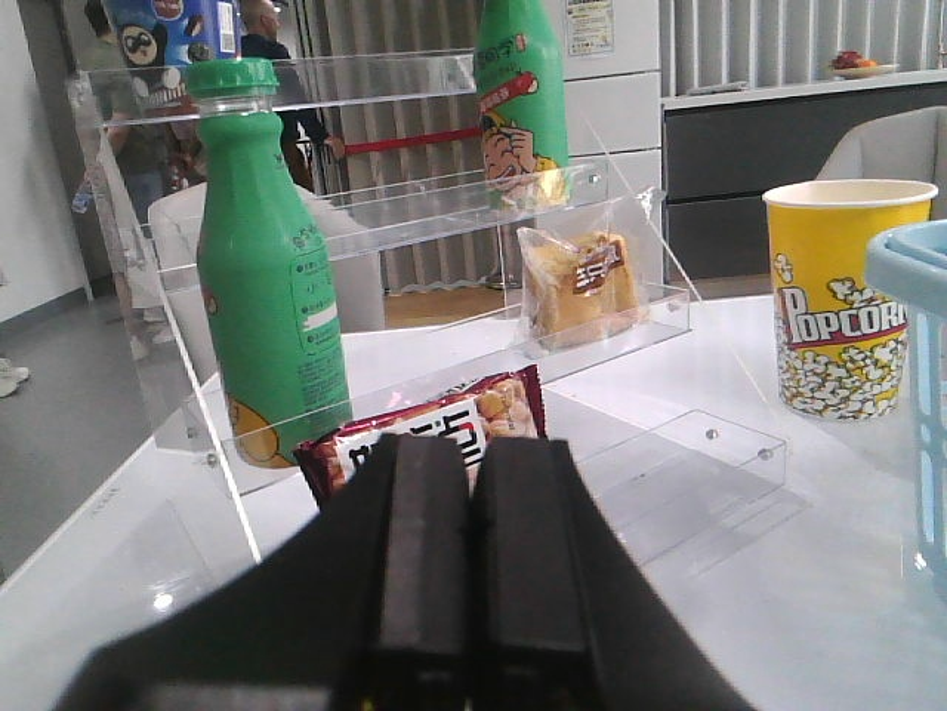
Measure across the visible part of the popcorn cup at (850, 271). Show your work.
Actual span ≈ 20.0 cm
Edges: (850, 179), (850, 419)
Span in the image = 419 − 179 = 240 px
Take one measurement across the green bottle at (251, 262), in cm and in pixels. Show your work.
Actual span ≈ 6.4 cm
Edges: (199, 272), (327, 249)
Span in the image = √((327 − 199)² + (272 − 249)²) = 130 px
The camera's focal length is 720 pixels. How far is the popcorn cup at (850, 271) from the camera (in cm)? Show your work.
Distance = focal length × actual span / span in the image = 720 × 20.0 / 240 = 60.0 cm
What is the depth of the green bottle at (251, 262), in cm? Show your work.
Distance = focal length × actual span / span in the image = 720 × 6.4 / 130 = 35.4 cm
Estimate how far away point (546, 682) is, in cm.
7.0
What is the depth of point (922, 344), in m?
0.350
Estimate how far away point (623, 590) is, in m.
0.079
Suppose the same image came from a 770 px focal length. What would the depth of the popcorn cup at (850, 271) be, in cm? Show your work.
Distance = focal length × actual span / span in the image = 770 × 20.0 / 240 = 64.2 cm
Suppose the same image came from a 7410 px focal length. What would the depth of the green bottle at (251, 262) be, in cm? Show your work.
Distance = focal length × actual span / span in the image = 7410 × 6.4 / 130 = 364.8 cm
